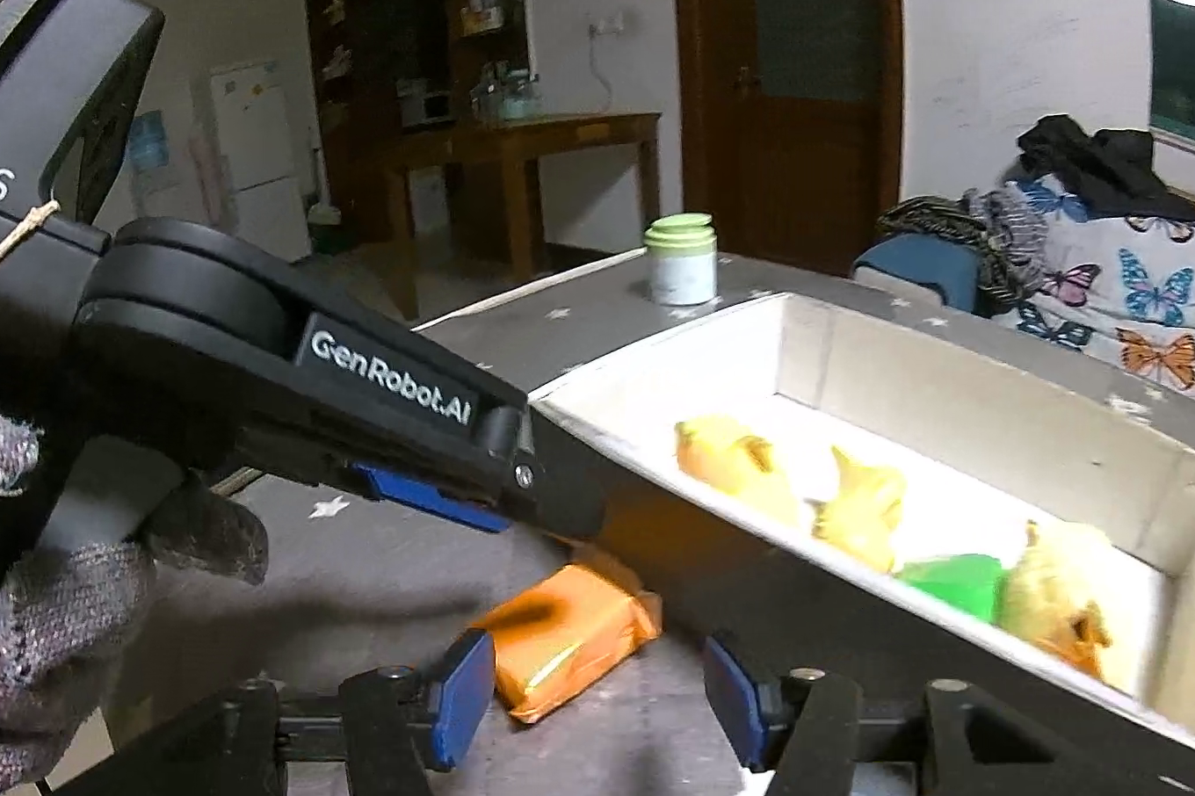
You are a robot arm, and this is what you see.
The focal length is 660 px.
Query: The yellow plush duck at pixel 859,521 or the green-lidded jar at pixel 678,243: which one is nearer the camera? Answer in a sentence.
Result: Of the yellow plush duck at pixel 859,521 and the green-lidded jar at pixel 678,243, the one in front from the camera's view is the yellow plush duck.
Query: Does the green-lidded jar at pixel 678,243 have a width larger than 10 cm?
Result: nope
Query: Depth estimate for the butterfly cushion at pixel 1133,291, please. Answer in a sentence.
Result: The butterfly cushion at pixel 1133,291 sits 107.0 cm from the camera.
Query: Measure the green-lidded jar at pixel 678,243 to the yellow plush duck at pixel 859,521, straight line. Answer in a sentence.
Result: A string stretched from the green-lidded jar at pixel 678,243 to the yellow plush duck at pixel 859,521 would measure 37.1 cm.
